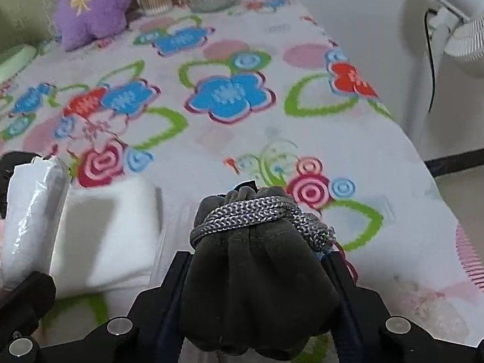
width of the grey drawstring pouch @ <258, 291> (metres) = 0.04
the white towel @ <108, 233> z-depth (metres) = 0.18
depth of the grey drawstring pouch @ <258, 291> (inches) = 4
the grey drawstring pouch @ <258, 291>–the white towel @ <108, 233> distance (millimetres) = 123
